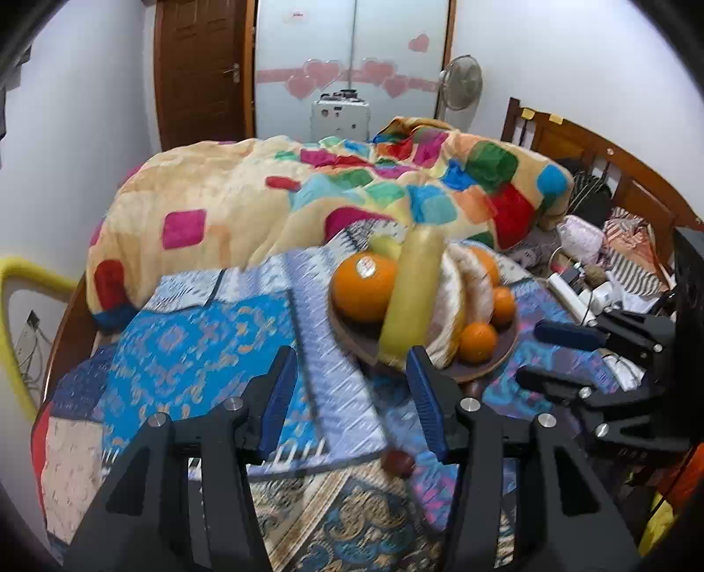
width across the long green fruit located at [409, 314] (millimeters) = 32
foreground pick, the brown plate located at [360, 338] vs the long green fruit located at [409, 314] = long green fruit
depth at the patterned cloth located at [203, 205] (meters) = 0.451
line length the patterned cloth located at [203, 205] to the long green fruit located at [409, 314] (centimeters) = 45.5
